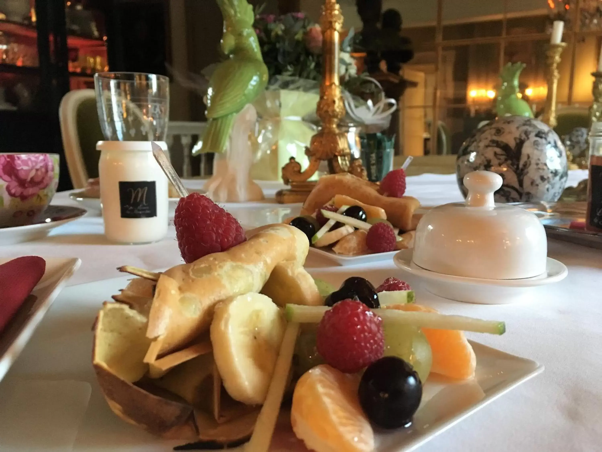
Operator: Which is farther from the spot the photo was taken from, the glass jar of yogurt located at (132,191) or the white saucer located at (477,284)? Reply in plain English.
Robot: The glass jar of yogurt is further away.
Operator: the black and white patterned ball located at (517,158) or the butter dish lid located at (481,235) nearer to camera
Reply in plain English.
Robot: Should be the butter dish lid.
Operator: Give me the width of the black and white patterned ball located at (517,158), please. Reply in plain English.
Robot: 9.4cm or so.
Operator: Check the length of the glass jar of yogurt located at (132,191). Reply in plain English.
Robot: It's 7.8cm long.
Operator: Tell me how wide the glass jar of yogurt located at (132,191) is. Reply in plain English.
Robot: It measures about 5.0cm.
